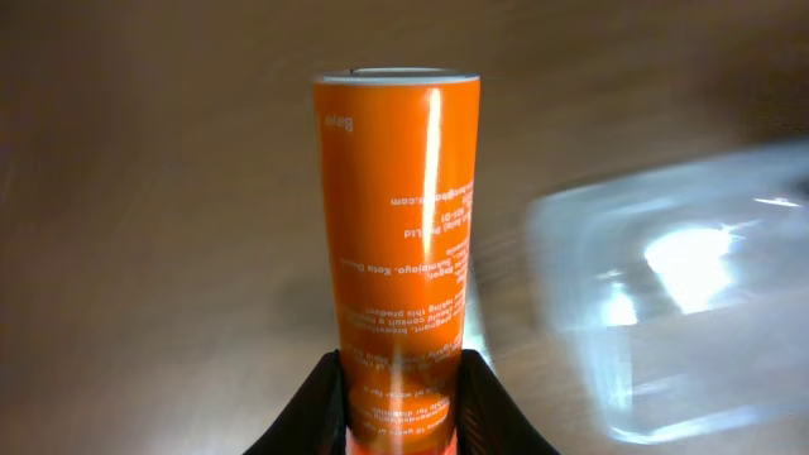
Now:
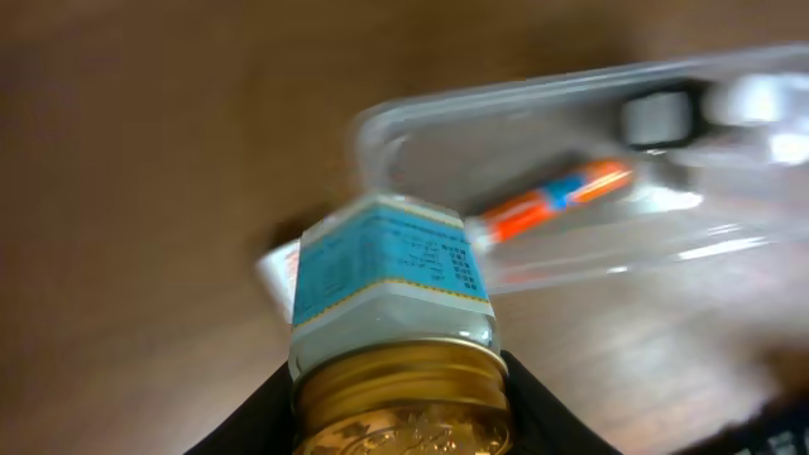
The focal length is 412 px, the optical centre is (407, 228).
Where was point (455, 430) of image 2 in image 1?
moved
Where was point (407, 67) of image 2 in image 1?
[587, 41]
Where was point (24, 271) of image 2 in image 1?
[66, 229]
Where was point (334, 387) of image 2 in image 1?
moved
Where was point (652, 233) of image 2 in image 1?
out of view
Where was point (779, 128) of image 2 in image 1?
out of view
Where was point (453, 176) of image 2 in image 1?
[613, 185]
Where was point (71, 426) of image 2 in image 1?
[100, 425]
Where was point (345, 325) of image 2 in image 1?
moved
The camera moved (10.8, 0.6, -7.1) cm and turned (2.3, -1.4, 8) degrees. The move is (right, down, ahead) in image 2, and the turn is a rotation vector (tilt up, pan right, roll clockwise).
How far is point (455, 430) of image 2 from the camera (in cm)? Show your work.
Match in image 1: it moved, so can't triangulate
Depth by eye ≈ 7.0 cm
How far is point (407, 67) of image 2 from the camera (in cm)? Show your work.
Match in image 1: (587, 41)
Lens distortion: small
With the camera's turn undone = (587, 41) rotated by (-2.3, 1.4, -8) degrees = (569, 35)
Parallax in x = 569 - 407 = 162 px
Pixels from centre = 569 - 407 = 162 px
Depth = (focal length × move right - pixels from centre × move ahead) / parallax = (412 × 10.8 - 162 × (-7.1)) / 162 = (4449.6 - (-1150.2)) / 162 = 5599.8 / 162 = 34.6 cm
